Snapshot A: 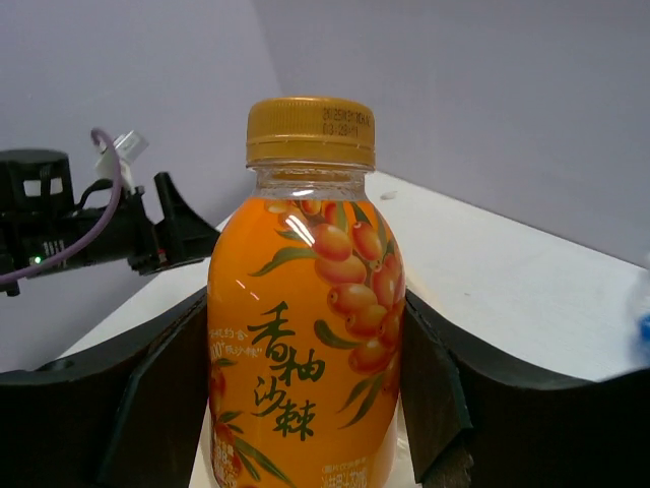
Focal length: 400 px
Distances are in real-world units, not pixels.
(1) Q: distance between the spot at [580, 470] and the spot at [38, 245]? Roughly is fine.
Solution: about 17in
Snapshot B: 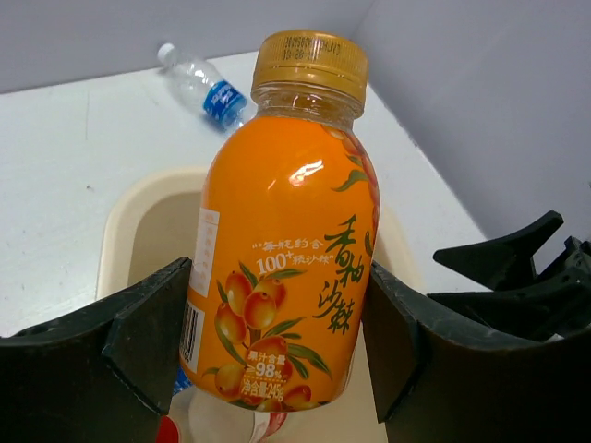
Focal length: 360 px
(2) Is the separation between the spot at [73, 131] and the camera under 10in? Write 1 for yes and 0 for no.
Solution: 0
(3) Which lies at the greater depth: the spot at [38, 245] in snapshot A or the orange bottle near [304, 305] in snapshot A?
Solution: the spot at [38, 245] in snapshot A
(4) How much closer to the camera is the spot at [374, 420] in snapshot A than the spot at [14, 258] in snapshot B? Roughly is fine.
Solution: 11in
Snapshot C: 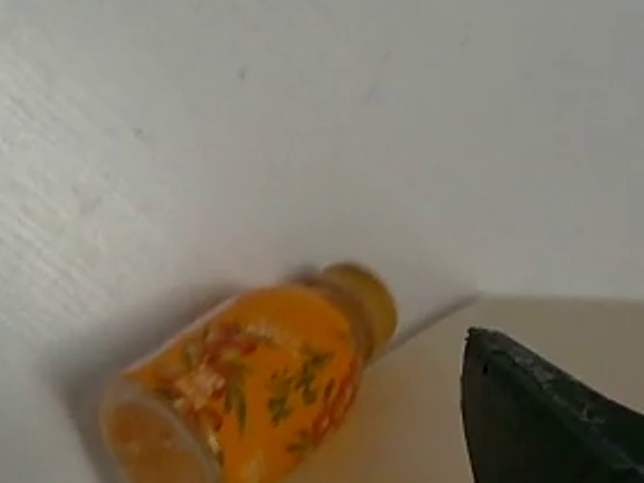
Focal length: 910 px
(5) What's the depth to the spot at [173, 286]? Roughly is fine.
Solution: about 14in
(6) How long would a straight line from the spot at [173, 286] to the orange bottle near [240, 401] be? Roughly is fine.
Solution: about 3in
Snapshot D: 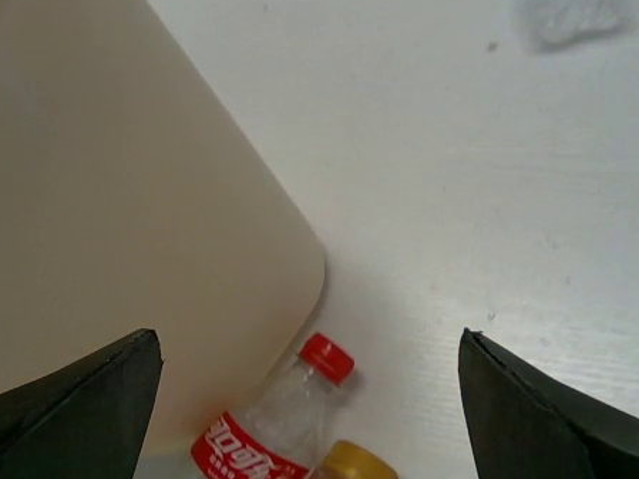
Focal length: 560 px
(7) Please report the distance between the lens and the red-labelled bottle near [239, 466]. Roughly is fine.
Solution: about 11in
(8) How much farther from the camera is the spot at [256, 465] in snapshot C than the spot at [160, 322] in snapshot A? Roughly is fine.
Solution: 7in
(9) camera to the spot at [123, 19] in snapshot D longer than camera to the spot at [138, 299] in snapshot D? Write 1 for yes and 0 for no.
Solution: 0
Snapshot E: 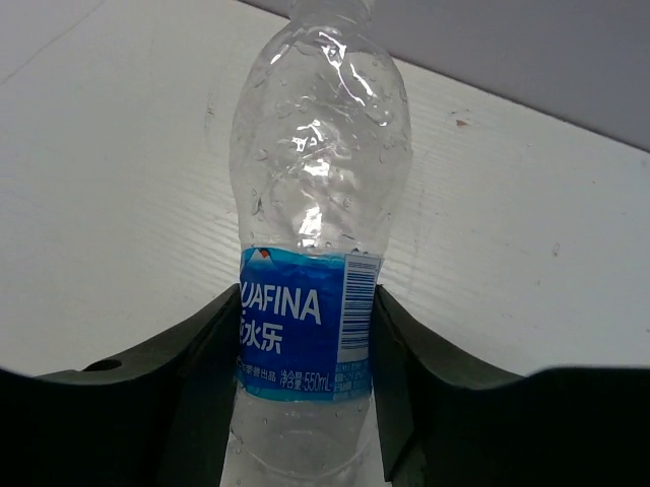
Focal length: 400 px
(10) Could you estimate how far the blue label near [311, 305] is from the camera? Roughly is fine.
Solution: about 5in
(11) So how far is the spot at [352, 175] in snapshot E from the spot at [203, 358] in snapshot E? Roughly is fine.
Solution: about 3in
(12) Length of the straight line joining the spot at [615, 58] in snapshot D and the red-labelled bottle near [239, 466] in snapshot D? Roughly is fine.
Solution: about 13in
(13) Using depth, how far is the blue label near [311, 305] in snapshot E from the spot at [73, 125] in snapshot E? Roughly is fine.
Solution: about 7in
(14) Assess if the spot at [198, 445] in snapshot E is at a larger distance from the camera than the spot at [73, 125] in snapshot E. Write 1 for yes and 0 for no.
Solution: 0
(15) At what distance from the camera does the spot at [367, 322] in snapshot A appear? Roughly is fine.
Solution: about 4in
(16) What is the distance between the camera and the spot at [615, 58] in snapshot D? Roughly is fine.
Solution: about 14in
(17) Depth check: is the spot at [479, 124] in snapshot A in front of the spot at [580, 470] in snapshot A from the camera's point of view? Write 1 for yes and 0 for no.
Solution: 0
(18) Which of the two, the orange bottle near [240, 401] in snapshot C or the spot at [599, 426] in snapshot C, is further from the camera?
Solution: the orange bottle near [240, 401] in snapshot C
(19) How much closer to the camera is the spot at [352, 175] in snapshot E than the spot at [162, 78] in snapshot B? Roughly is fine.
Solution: 17in
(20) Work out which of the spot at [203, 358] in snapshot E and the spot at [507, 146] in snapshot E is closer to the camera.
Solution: the spot at [203, 358] in snapshot E
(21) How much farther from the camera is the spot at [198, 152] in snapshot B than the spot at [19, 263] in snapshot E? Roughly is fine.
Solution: 14in
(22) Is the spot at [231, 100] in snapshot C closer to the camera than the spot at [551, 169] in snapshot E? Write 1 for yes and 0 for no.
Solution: 0
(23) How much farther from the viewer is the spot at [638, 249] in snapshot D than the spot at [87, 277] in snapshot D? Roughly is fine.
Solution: about 4in
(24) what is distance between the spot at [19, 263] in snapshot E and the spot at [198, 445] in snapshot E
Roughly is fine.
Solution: about 7in
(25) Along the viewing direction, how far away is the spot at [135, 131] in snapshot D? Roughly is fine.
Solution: about 8in
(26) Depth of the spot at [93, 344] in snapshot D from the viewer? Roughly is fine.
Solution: about 9in
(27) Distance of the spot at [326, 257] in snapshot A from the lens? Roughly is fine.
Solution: about 4in
